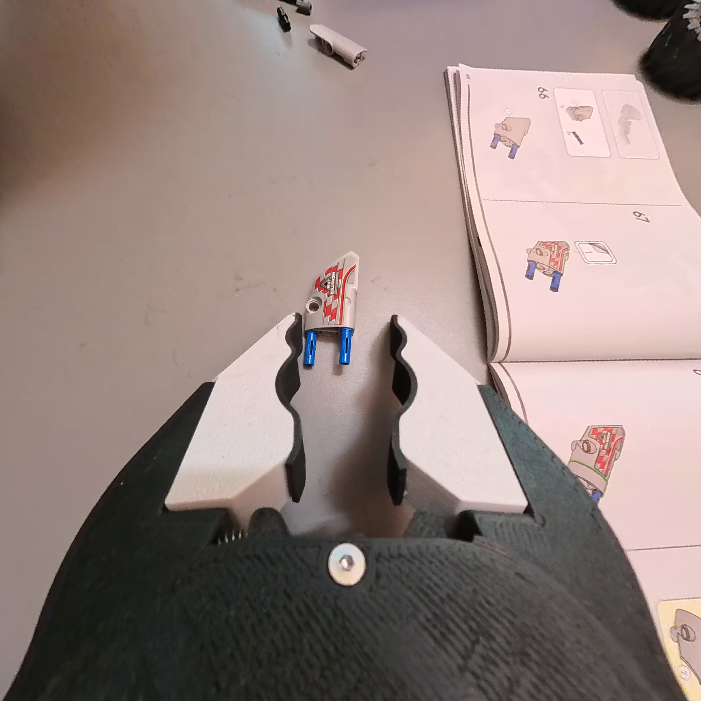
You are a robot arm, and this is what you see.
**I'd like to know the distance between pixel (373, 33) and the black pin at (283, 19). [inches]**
Looks like 2 inches.

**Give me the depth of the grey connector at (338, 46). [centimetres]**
Maybe 19 centimetres.

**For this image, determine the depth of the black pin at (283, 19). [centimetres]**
Approximately 20 centimetres.

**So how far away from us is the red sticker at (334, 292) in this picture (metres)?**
Estimated at 0.15 metres.

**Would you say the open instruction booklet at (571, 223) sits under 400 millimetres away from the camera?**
yes

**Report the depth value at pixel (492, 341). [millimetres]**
I'd say 151 millimetres.

